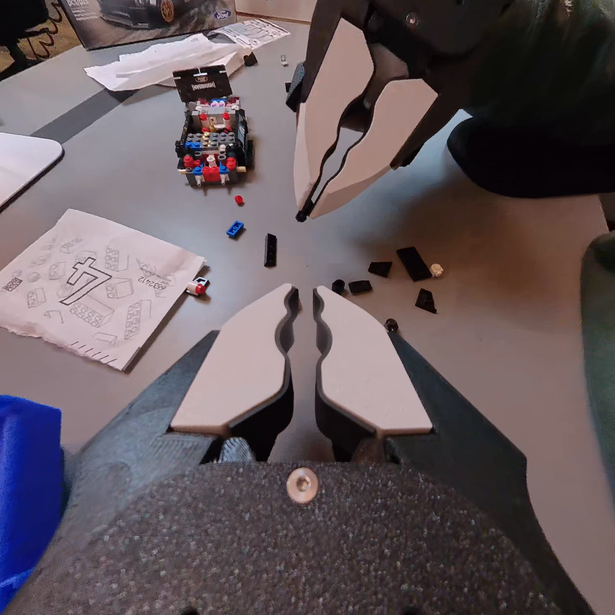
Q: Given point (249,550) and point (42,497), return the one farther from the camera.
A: point (42,497)
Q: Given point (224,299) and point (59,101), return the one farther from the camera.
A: point (59,101)
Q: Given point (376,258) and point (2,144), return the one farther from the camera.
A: point (2,144)
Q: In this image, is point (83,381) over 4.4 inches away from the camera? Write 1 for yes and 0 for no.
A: 1
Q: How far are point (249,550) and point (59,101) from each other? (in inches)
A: 20.8
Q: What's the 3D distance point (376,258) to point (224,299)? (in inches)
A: 5.0
